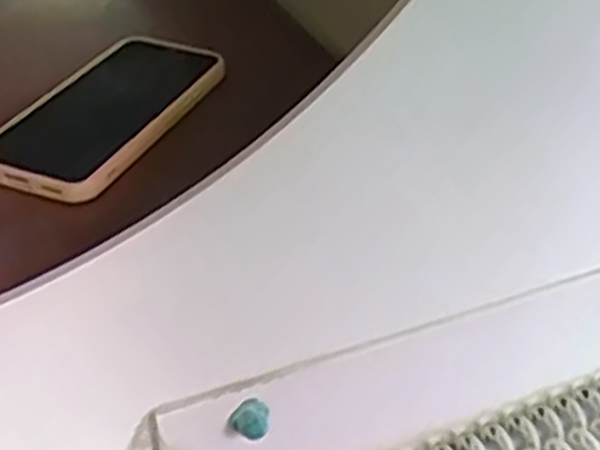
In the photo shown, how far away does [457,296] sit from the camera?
1724 millimetres

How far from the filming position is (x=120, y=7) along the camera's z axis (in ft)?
2.191

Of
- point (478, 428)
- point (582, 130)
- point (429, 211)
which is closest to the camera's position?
point (478, 428)

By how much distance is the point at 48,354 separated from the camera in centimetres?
44.4

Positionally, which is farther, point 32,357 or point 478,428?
point 478,428

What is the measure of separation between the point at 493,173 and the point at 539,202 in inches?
3.56

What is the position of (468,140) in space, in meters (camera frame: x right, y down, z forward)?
(0.272, -0.137, 1.315)

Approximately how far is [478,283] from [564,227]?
360 millimetres

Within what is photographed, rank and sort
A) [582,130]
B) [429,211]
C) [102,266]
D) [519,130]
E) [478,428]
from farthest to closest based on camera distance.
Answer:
1. [429,211]
2. [519,130]
3. [582,130]
4. [478,428]
5. [102,266]

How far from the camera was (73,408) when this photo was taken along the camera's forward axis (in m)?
0.466

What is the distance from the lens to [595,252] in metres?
1.312

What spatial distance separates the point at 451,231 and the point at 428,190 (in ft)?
0.403

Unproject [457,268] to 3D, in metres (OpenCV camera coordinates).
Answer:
(0.324, 0.089, 1.676)

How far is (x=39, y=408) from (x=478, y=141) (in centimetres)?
98.9

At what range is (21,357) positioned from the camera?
1.418 ft

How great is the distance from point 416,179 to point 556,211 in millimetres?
307

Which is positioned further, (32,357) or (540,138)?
(540,138)

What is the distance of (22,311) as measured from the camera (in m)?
0.419

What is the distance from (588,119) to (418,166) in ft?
1.595

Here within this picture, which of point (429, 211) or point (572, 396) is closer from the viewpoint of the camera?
point (572, 396)

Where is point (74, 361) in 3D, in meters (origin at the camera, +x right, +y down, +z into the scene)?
(-0.122, 0.074, 0.459)

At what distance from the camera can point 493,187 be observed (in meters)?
1.387

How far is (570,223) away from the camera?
1.310 meters
